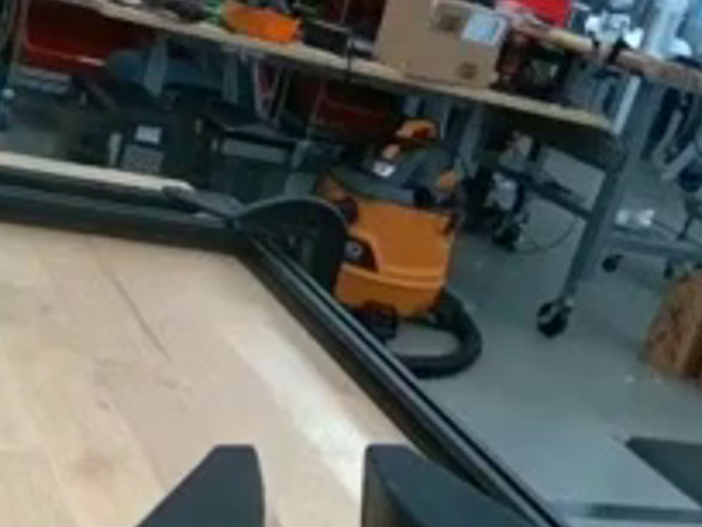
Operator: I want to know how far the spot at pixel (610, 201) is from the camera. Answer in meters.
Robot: 3.93
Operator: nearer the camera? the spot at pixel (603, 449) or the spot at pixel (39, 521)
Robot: spot at pixel (39, 521)
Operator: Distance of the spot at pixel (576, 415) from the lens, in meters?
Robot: 3.29
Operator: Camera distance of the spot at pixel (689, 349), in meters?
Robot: 3.81
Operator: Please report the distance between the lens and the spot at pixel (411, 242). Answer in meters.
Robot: 3.47
